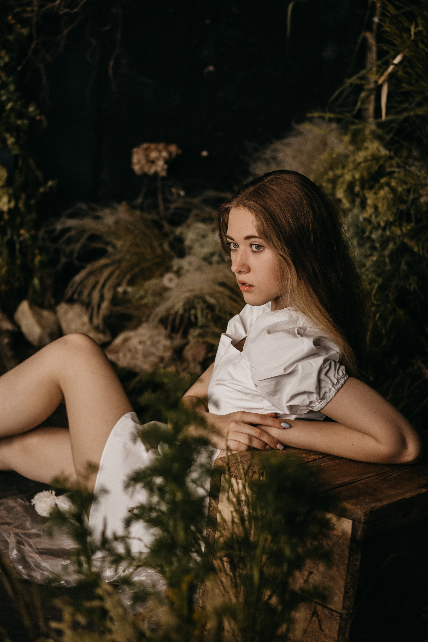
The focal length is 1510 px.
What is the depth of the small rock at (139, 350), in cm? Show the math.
Endpoints: (109, 359), (168, 333)
True size ≈ 17.4 cm
Size in the image = √((168 - 109)² + (359 - 333)²) = 64 px
Distance = focal length · true size / size in the image = 1510 · 17.4 / 64 = 410.5 cm
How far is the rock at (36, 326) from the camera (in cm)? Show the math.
Endpoints: (24, 300), (50, 342)
True size ≈ 13.8 cm
Size in the image = √((50 - 24)² + (342 - 300)²) = 49 px
Distance = focal length · true size / size in the image = 1510 · 13.8 / 49 = 425.3 cm
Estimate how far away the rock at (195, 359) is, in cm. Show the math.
Endpoints: (194, 341), (194, 373)
True size ≈ 8.6 cm
Size in the image = 373 - 341 = 32 px
Distance = focal length · true size / size in the image = 1510 · 8.6 / 32 = 405.8 cm
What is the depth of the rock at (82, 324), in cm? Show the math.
Endpoints: (59, 304), (99, 345)
True size ≈ 16.0 cm
Size in the image = √((99 - 59)² + (345 - 304)²) = 57 px
Distance = focal length · true size / size in the image = 1510 · 16.0 / 57 = 423.9 cm
